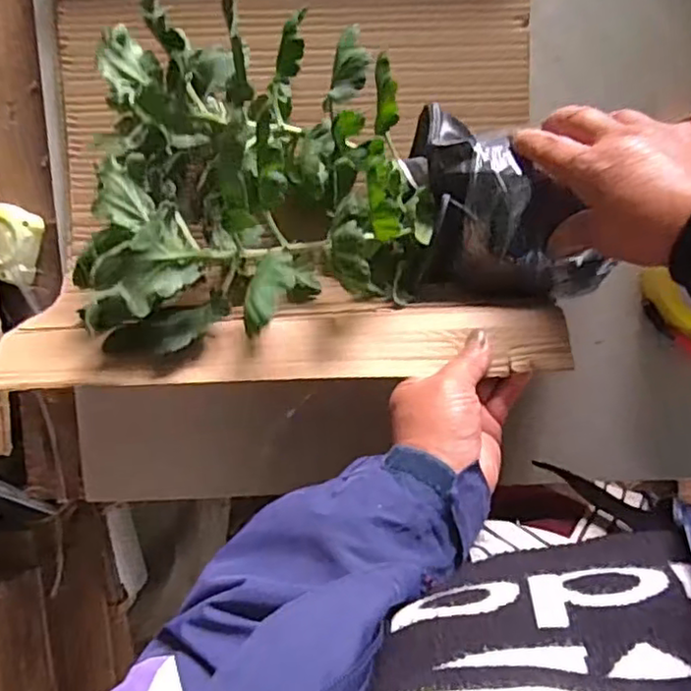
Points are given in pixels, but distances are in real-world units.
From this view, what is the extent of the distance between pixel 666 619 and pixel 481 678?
0.070m

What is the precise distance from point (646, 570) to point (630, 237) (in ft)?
0.685

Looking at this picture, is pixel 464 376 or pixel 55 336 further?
pixel 55 336

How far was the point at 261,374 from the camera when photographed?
0.431 m

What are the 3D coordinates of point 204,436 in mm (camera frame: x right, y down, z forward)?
(-167, 109, 780)

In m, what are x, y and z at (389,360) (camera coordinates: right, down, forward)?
(0.030, 0.010, 0.437)

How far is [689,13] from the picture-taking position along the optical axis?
55.4 cm

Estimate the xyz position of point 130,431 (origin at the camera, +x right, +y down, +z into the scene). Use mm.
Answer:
(-220, 88, 670)

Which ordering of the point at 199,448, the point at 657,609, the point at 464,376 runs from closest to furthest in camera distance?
the point at 657,609 < the point at 464,376 < the point at 199,448

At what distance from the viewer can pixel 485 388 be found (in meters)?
0.443

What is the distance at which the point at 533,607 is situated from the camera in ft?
0.782

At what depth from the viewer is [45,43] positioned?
0.574m

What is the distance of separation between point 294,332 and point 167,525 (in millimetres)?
710

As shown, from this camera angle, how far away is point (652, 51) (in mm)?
560

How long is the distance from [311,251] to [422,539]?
228mm

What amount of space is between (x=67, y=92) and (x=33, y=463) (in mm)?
339

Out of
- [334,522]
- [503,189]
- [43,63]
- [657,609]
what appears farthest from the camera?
[43,63]

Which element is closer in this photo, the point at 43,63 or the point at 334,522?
the point at 334,522

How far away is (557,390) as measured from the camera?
1.936ft

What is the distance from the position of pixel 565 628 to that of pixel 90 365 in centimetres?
34.0

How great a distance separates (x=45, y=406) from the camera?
2.013 ft

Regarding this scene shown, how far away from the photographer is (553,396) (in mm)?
591

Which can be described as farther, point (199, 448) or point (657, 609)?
point (199, 448)
